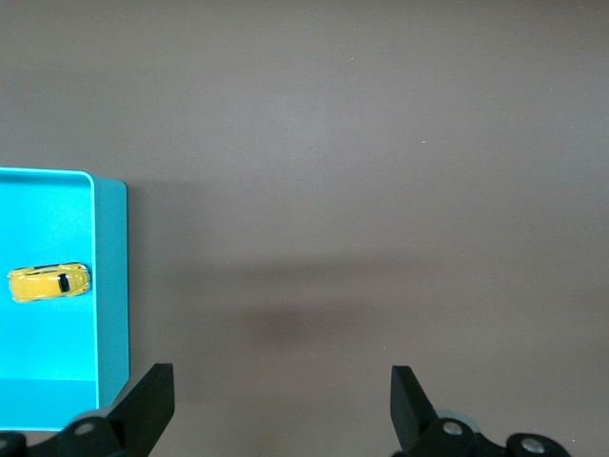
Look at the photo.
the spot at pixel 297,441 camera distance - 56.2 cm
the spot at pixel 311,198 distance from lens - 51.7 cm
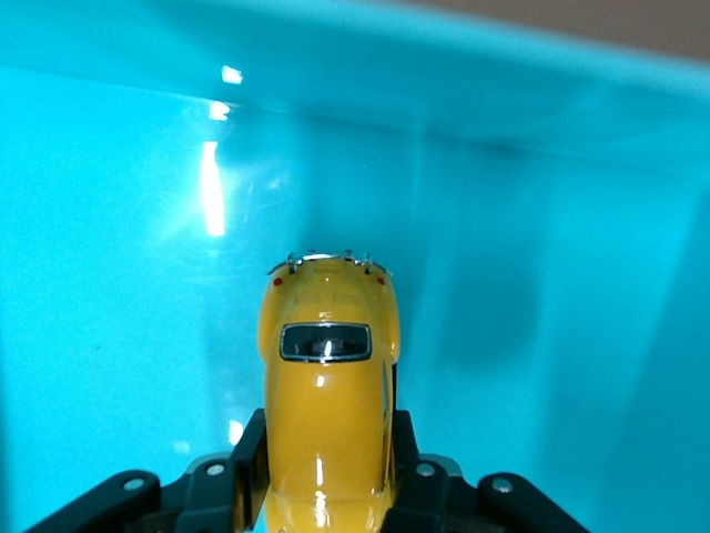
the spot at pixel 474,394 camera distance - 19.6 cm
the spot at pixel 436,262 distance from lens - 17.8 cm
